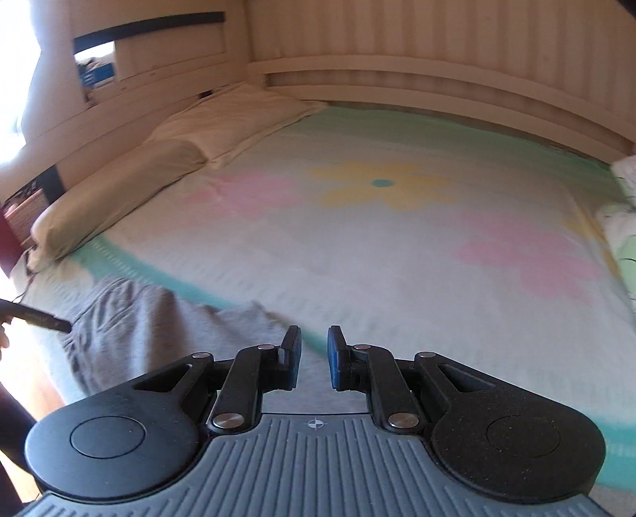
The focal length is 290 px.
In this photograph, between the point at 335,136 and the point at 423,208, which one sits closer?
the point at 423,208

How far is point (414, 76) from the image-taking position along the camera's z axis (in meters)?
1.042

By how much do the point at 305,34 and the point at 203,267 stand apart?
50.13 inches

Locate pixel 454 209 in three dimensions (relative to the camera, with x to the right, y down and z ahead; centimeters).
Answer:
(28.5, -12.0, 57.2)

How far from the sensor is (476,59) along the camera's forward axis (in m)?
0.869

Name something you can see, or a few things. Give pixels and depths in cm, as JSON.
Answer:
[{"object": "pants", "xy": [139, 318], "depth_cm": 35.2}, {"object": "bedspread", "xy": [398, 259], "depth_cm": 47.0}, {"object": "wooden headboard", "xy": [398, 80], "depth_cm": 108.4}]

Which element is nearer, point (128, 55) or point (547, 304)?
point (547, 304)

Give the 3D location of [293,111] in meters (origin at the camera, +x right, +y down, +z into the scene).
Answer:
(-0.095, -0.661, 1.160)

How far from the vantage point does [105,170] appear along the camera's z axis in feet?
2.228

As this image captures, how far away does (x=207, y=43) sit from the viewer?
104.3cm

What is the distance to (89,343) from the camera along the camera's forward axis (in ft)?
1.031

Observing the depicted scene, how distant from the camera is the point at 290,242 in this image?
52.1 centimetres

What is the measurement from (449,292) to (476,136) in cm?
85.4

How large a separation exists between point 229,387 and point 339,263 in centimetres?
40.7

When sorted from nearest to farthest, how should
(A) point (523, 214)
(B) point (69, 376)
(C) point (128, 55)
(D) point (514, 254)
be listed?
(B) point (69, 376), (D) point (514, 254), (A) point (523, 214), (C) point (128, 55)

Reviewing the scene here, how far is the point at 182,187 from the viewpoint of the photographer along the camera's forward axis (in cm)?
74.3

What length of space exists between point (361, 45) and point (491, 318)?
1250 millimetres

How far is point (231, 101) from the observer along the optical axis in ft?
3.679
